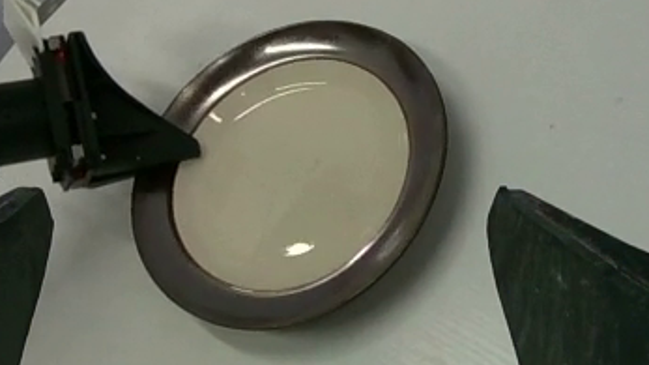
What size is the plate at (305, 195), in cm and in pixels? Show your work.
Physical size ≈ 22.3 cm
Edge pixels: (168, 296), (412, 52)
Size in pixels = √((412 − 168)² + (296 − 52)²) = 345 px
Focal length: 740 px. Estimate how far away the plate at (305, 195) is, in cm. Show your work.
Distance = focal length × physical size / size in pixels = 740 × 22.3 / 345 = 47.8 cm
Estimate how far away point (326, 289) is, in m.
0.43
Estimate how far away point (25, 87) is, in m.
0.49
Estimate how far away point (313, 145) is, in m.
0.51
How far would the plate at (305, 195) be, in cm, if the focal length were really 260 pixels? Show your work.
Distance = focal length × physical size / size in pixels = 260 × 22.3 / 345 = 16.8 cm
